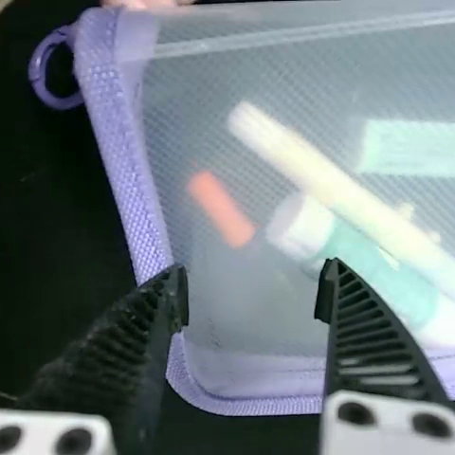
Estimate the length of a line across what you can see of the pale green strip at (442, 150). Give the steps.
Physical span ≈ 1.8 cm
Endpoints: (442, 177), (444, 122)
Apparent span = √((444 − 442)² + (177 − 122)²) = 55 px
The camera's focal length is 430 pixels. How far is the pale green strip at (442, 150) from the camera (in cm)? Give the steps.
Depth = focal length × physical span / apparent span = 430 × 1.8 / 55 = 14.1 cm
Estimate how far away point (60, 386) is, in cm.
8.6
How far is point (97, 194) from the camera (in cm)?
14.3
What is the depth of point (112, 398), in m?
0.085
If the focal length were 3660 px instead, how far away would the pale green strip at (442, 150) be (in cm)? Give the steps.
Depth = focal length × physical span / apparent span = 3660 × 1.8 / 55 = 119.8 cm
